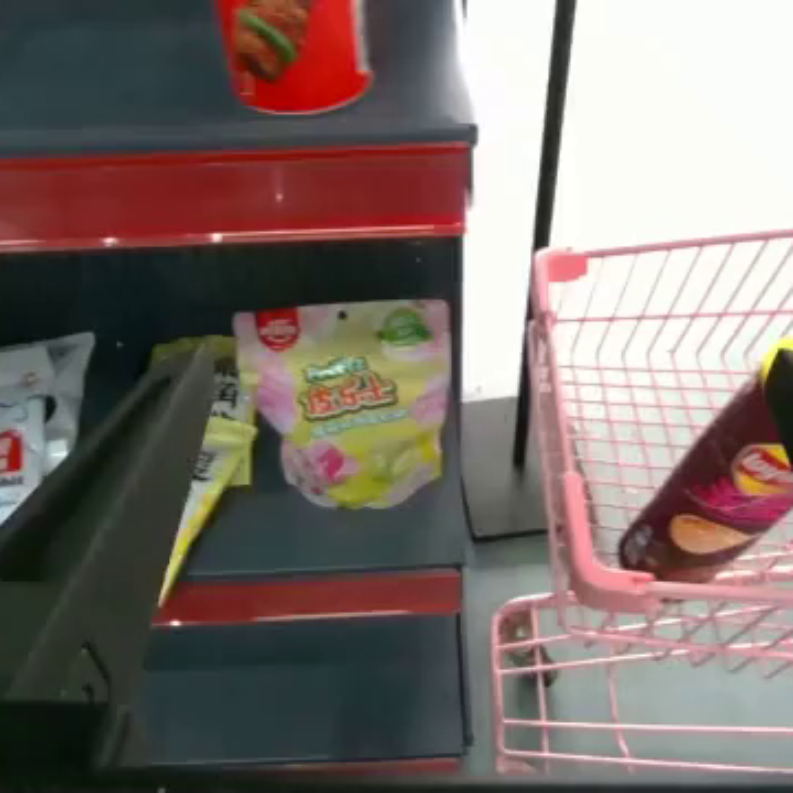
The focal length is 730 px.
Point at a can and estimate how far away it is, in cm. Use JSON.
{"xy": [730, 492], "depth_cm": 42.4}
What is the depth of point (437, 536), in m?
0.662
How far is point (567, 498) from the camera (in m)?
0.436
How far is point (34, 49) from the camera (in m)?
0.393
